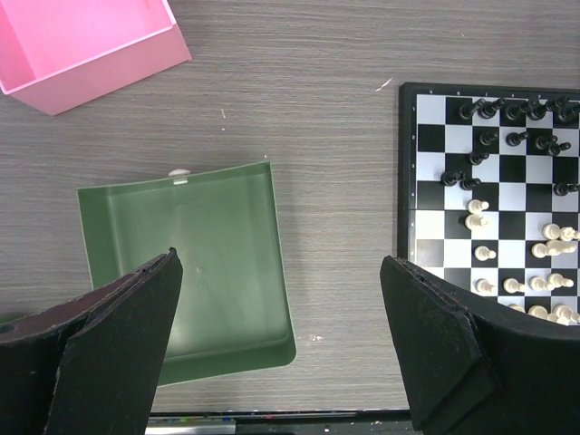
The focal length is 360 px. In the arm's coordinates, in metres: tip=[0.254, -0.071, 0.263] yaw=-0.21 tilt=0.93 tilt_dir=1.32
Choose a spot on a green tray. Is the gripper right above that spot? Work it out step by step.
Green tray: at (216, 217)
Where the gripper would land: (273, 246)
Gap right in the image ≈ -0.063 m
Gap up in the image ≈ 0.034 m
Image right, in the arm's axes = (cos(yaw), sin(yaw)) = (cos(-0.21), sin(-0.21)) = (0.978, -0.208)
Image up, in the arm's axes = (-sin(yaw), cos(yaw)) = (0.208, 0.978)
Move = gap right · image right + gap up · image up = -0.063 · (0.978, -0.208) + 0.034 · (0.208, 0.978) = (-0.055, 0.046) m
Target = tip + move = (0.254, -0.071) + (-0.055, 0.046) = (0.199, -0.025) m
Length of the move = √((-0.055)² + 0.046²) = 0.072 m
Lined up (within 0.02 m)? 0.072 ≥ 0.02, so no
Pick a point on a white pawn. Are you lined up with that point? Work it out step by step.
White pawn: at (482, 253)
Where the gripper would land: (273, 246)
Gap right in the image ≈ 0.232 m
Gap up in the image ≈ -0.007 m
Image right, in the arm's axes = (cos(yaw), sin(yaw)) = (cos(-0.21), sin(-0.21)) = (0.978, -0.208)
Image up, in the arm's axes = (-sin(yaw), cos(yaw)) = (0.208, 0.978)
Move = gap right · image right + gap up · image up = 0.232 · (0.978, -0.208) + (-0.007) · (0.208, 0.978) = (0.225, -0.055) m
Target = tip + move = (0.254, -0.071) + (0.225, -0.055) = (0.479, -0.126) m
Length of the move = √(0.225² + (-0.055)²) = 0.232 m
Lined up (within 0.02 m)? 0.232 ≥ 0.02, so no
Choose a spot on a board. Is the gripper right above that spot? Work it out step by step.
Board: at (518, 176)
Where the gripper would land: (273, 246)
Gap right in the image ≈ 0.276 m
Gap up in the image ≈ 0.079 m
Image right, in the arm's axes = (cos(yaw), sin(yaw)) = (cos(-0.21), sin(-0.21)) = (0.978, -0.208)
Image up, in the arm's axes = (-sin(yaw), cos(yaw)) = (0.208, 0.978)
Move = gap right · image right + gap up · image up = 0.276 · (0.978, -0.208) + 0.079 · (0.208, 0.978) = (0.286, 0.020) m
Target = tip + move = (0.254, -0.071) + (0.286, 0.020) = (0.540, -0.051) m
Length of the move = √(0.286² + 0.020²) = 0.287 m
Lined up (within 0.02 m)? 0.287 ≥ 0.02, so no
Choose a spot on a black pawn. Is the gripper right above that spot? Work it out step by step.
Black pawn: at (514, 138)
Where the gripper would land: (273, 246)
Gap right in the image ≈ 0.269 m
Gap up in the image ≈ 0.122 m
Image right, in the arm's axes = (cos(yaw), sin(yaw)) = (cos(-0.21), sin(-0.21)) = (0.978, -0.208)
Image up, in the arm's axes = (-sin(yaw), cos(yaw)) = (0.208, 0.978)
Move = gap right · image right + gap up · image up = 0.269 · (0.978, -0.208) + 0.122 · (0.208, 0.978) = (0.288, 0.063) m
Target = tip + move = (0.254, -0.071) + (0.288, 0.063) = (0.542, -0.008) m
Length of the move = √(0.288² + 0.063²) = 0.295 m
Lined up (within 0.02 m)? 0.295 ≥ 0.02, so no
